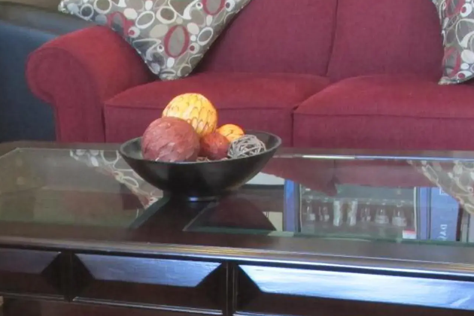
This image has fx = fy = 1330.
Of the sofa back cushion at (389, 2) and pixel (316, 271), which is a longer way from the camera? the sofa back cushion at (389, 2)
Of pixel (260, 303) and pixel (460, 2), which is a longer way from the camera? pixel (460, 2)
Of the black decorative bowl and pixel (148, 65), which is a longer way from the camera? pixel (148, 65)
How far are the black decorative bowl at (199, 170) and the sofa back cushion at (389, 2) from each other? 1.59 m
